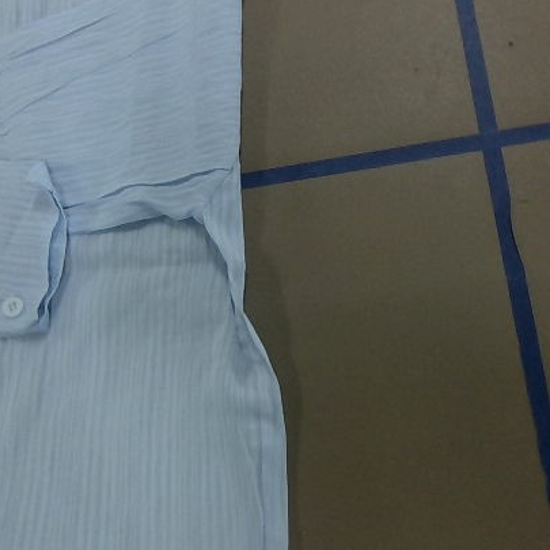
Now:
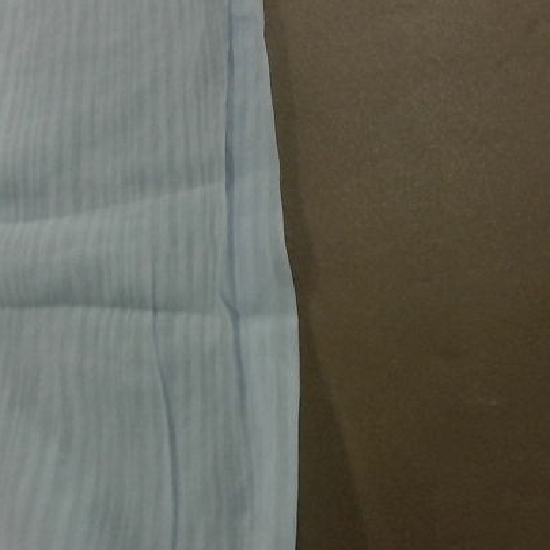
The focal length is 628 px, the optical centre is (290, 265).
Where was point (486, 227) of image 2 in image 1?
out of view
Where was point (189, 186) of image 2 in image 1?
out of view
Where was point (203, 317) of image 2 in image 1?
out of view
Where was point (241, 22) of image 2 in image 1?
[271, 544]
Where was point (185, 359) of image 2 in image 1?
out of view
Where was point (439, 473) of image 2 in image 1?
out of view
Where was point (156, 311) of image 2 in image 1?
out of view
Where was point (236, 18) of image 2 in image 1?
[268, 540]
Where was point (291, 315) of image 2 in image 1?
out of view
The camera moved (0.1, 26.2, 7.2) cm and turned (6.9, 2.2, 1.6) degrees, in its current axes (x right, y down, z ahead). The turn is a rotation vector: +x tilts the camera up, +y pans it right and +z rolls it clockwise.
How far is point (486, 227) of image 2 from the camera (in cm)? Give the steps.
Match in image 1: out of view, so can't triangulate
Depth by eye ≈ 18.3 cm
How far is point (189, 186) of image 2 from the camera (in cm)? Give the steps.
Match in image 1: out of view, so can't triangulate
Depth by eye ≈ 20.0 cm
